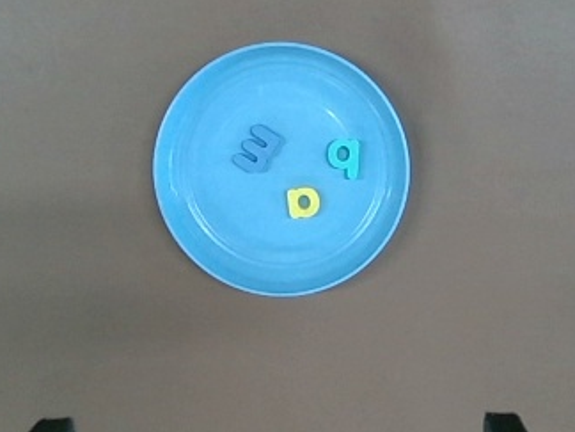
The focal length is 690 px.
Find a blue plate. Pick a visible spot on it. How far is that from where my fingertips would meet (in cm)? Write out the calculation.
Where the fingertips would meet: at (283, 428), depth ≈ 16.4 cm
Blue plate: at (212, 219), depth ≈ 55.3 cm
Ahead = object depth - fingertip depth = 55.3 - 16.4 = 38.9 cm
Right of the fingertips ≈ -8.2 cm
Down from the fingertips ≈ -2.1 cm
Straight-line distance = √(ahead² + right² + down²) = √(38.9² + (-8.2)² + (-2.1)²) = 39.8 cm
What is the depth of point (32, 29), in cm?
54.3
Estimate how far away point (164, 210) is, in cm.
53.6
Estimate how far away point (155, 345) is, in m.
0.57
